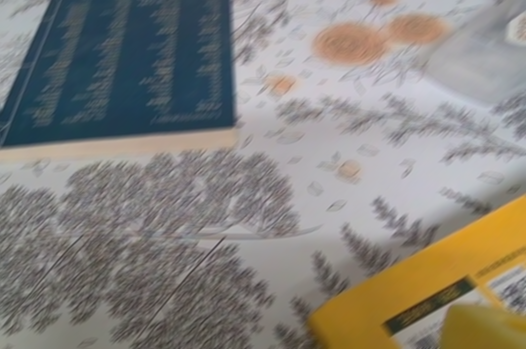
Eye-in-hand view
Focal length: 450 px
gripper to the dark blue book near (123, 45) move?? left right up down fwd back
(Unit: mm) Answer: 52 millimeters to the left; 18 millimeters up; 199 millimeters forward
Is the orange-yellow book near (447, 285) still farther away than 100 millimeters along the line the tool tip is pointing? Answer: no
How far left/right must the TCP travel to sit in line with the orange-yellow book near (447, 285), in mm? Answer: 78 millimeters to the right
